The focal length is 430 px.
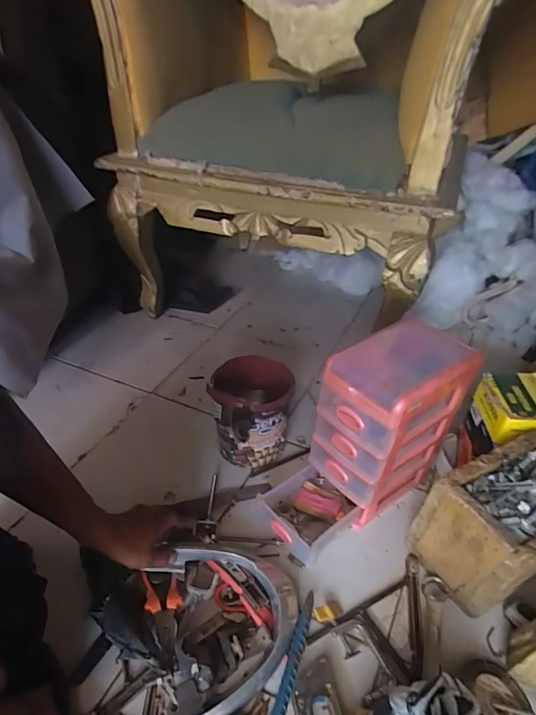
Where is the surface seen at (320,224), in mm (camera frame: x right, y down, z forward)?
(92, -223, 857)

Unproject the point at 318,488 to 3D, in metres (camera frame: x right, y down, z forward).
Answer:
(0.085, 0.234, 0.704)

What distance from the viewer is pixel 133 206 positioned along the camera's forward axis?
955 millimetres

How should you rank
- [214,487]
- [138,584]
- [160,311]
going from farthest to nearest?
[160,311] → [214,487] → [138,584]

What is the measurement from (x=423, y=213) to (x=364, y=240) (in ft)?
0.343

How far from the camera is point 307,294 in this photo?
4.439 ft

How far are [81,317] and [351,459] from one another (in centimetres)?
78.4

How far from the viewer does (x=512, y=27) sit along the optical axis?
1.126m

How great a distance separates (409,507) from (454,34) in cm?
69.4

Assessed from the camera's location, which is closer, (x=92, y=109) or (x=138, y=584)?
(x=138, y=584)

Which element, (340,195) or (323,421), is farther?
(340,195)

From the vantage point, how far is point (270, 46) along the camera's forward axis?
2.647 feet

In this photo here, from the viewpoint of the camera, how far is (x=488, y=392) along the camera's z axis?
716 mm

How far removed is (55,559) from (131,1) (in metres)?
0.885

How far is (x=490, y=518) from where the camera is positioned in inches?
19.65

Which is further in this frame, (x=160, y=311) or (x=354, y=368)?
(x=160, y=311)

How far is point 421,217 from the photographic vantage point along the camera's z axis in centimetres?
78.3

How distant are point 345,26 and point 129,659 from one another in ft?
3.074

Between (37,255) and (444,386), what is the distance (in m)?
0.681

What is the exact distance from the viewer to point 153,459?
2.504ft

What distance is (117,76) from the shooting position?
32.32 inches

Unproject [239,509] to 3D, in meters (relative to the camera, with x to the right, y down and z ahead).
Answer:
(-0.049, 0.263, 0.677)

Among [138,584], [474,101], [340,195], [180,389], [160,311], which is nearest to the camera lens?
[138,584]
